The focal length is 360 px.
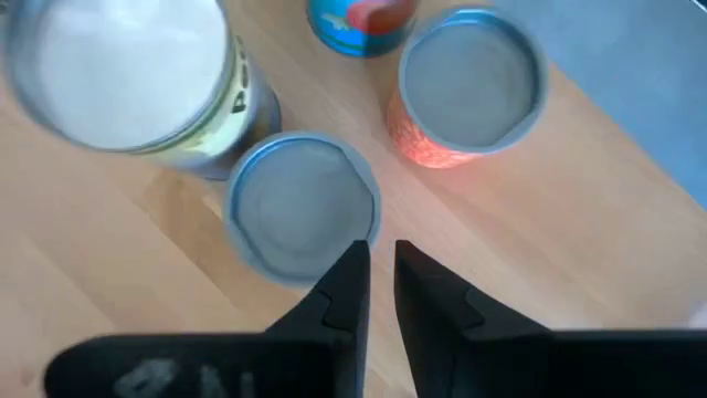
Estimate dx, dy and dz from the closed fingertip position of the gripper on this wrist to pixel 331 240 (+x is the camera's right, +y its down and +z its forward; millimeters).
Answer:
(-19, -2, 37)

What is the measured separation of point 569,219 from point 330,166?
297 millimetres

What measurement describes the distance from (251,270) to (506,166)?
0.27 metres

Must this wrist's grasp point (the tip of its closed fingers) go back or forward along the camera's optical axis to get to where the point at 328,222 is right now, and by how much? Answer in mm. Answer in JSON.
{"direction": "forward", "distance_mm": 37}

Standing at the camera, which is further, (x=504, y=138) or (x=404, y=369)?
(x=404, y=369)

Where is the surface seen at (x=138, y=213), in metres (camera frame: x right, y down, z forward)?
(-0.206, 0.015, 0.346)

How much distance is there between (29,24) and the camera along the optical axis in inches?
4.21

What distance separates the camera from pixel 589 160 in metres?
0.35

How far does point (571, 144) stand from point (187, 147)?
353 mm

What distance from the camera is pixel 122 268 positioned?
13.51 inches

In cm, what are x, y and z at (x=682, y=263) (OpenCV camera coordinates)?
(31.2, 6.2, 33.7)

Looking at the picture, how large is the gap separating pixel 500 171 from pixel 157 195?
0.33 m

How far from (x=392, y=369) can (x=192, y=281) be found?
0.21 metres

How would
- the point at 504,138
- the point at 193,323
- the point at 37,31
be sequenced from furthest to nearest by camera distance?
the point at 193,323, the point at 504,138, the point at 37,31

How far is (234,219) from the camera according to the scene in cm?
14.5

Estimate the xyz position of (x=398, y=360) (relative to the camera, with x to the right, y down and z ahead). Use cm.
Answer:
(4.4, 15.5, 34.2)

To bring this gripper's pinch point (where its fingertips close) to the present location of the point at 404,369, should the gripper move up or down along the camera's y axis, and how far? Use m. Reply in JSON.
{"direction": "down", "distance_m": 0.145}

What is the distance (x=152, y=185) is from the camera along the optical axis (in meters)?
0.35

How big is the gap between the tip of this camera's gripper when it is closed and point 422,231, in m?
0.24

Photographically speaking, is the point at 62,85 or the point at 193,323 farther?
the point at 193,323

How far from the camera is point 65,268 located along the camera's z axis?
342 millimetres

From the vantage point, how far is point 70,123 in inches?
4.22

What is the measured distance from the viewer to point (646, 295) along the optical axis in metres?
0.34

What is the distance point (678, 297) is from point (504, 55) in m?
0.34

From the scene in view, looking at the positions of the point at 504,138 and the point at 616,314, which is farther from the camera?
the point at 616,314

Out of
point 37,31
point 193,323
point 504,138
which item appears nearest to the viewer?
point 37,31

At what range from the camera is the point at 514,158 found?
0.35 meters
